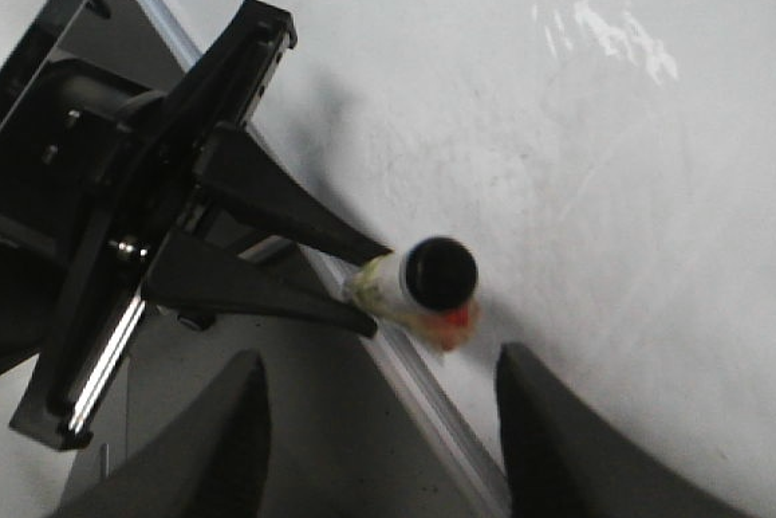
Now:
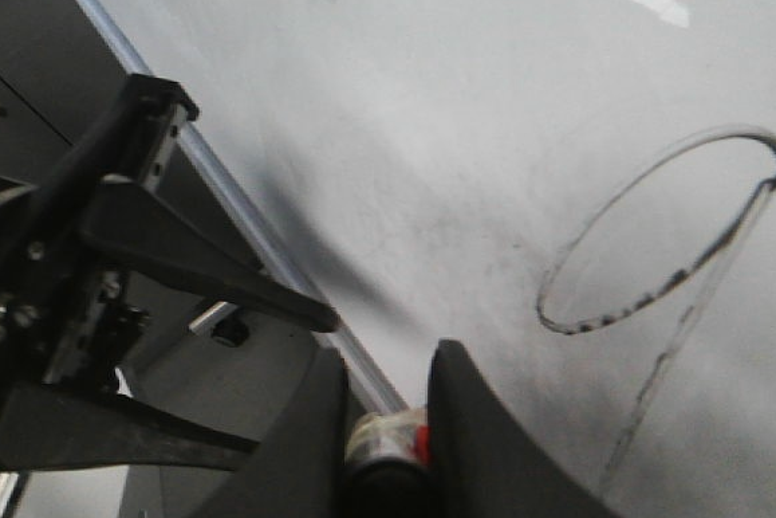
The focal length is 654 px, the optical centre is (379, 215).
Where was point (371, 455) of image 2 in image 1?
on the gripper
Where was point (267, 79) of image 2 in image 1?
hidden
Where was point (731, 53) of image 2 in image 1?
out of view
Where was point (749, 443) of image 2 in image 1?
out of view
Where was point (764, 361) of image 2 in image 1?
out of view
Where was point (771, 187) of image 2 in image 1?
out of view
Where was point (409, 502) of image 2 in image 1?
on the gripper
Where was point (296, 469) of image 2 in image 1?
on the gripper
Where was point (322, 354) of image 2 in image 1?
on the gripper
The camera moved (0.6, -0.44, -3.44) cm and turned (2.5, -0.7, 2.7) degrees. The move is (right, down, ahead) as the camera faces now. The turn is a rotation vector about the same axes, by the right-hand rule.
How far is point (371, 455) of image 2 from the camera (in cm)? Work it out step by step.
Same point in image 1: it moves with the camera, so can't triangulate
Estimated depth ≈ 8.7 cm
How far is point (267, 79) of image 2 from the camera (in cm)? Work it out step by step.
Same point in image 1: hidden, so can't triangulate
Estimated depth ≈ 33.1 cm
